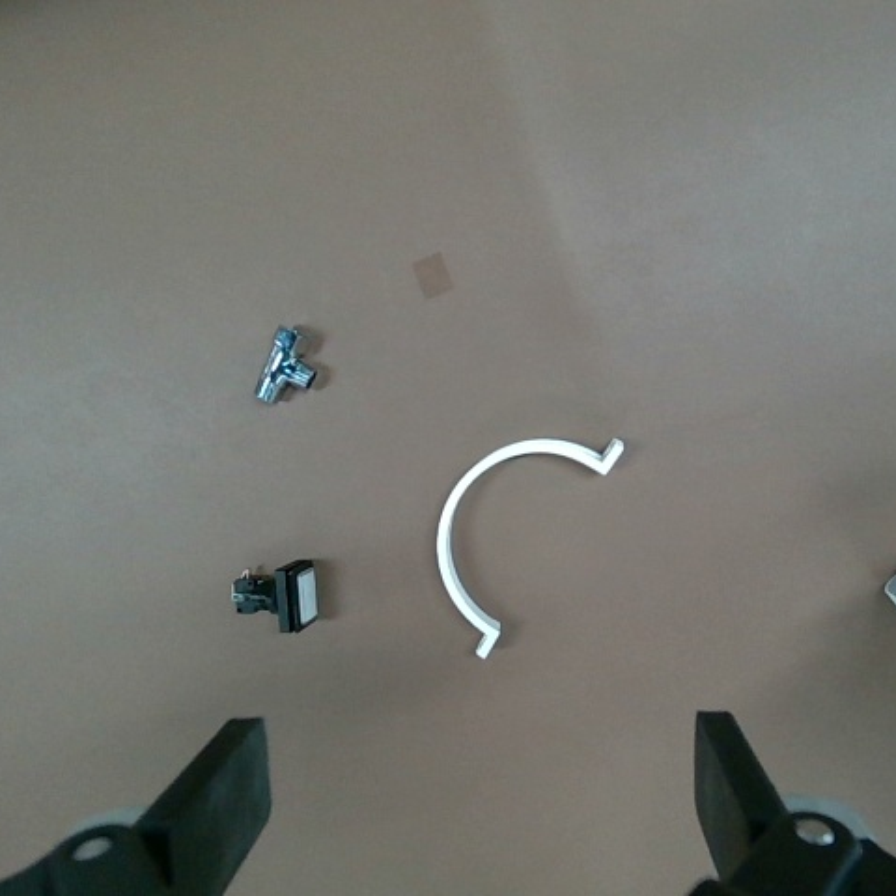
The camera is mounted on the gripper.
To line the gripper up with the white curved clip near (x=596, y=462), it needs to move 2 inches right.
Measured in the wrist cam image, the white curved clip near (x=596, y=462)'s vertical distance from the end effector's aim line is 1 inch up.
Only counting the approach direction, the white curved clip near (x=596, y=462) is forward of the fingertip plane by 15 inches.
